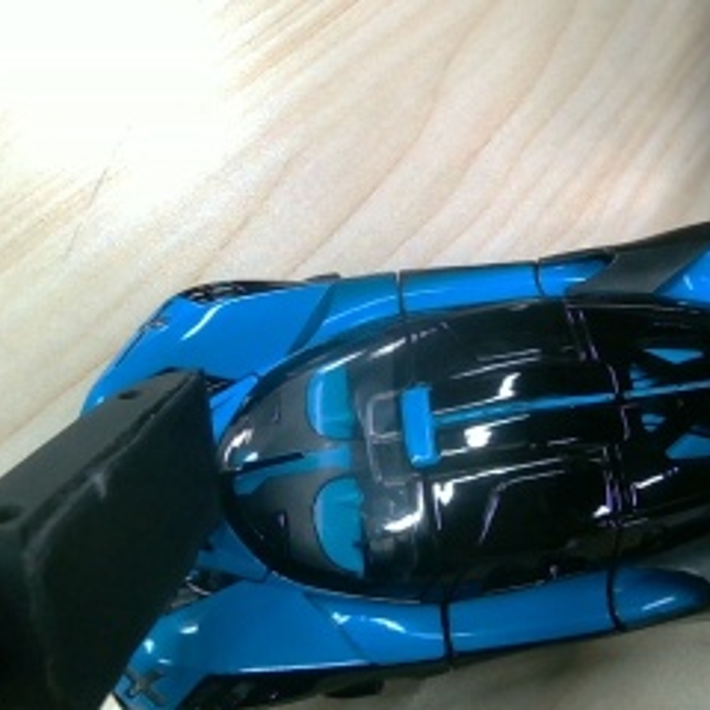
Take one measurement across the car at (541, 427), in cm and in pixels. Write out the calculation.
Actual size ≈ 6.1 cm
Edges: (513, 264), (578, 637)
Size in pixels = sqrt((578 - 513)^2 + (637 - 264)^2) = 379 px
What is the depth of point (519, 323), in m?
0.10
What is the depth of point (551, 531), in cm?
8.9
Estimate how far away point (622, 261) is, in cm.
11.3
